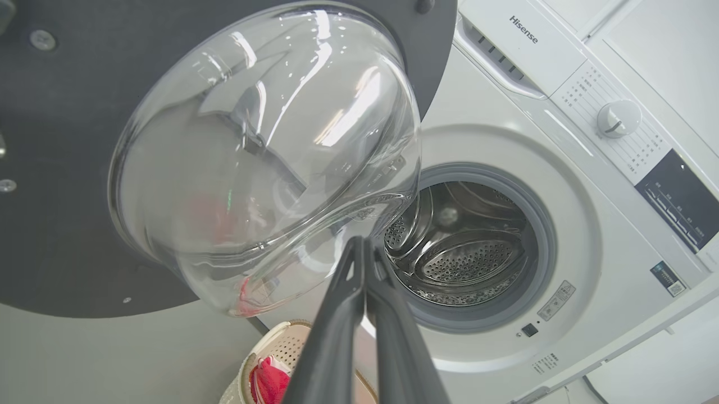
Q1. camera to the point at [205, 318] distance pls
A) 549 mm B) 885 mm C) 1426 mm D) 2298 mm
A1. A

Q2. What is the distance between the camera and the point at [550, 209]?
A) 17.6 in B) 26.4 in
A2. A

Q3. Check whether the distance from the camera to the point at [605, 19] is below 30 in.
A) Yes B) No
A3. A

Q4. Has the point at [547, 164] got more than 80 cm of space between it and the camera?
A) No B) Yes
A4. A

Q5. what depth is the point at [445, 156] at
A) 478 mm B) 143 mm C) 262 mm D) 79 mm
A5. A

